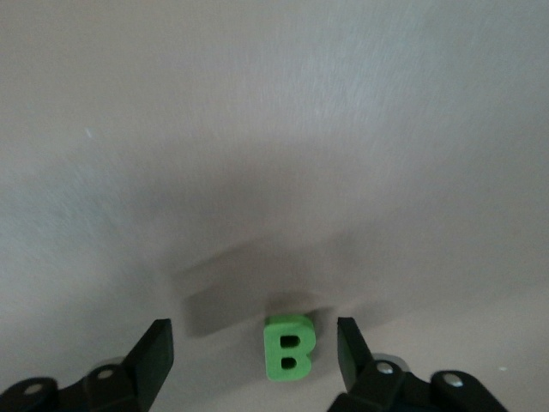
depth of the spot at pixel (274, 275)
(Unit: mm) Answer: 158 mm
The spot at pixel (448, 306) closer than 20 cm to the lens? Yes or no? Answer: Yes
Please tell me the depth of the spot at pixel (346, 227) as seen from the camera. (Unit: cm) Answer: 15.4 cm
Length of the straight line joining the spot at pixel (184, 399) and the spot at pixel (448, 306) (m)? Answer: 0.142 m
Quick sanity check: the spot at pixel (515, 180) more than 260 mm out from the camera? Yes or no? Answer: No
